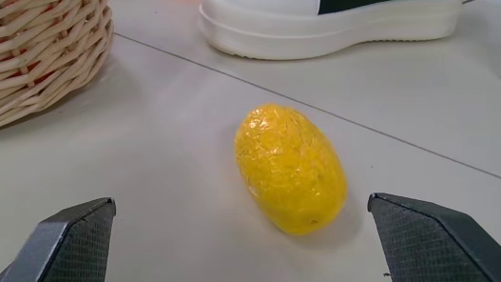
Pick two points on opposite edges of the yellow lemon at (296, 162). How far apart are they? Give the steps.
Real span ≈ 4.6 cm
Edge pixels: (247, 188), (332, 145)
Span in the image = √((332 - 247)² + (188 - 145)²) = 95 px
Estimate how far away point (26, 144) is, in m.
0.224
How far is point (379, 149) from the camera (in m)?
0.231
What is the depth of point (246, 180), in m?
0.183
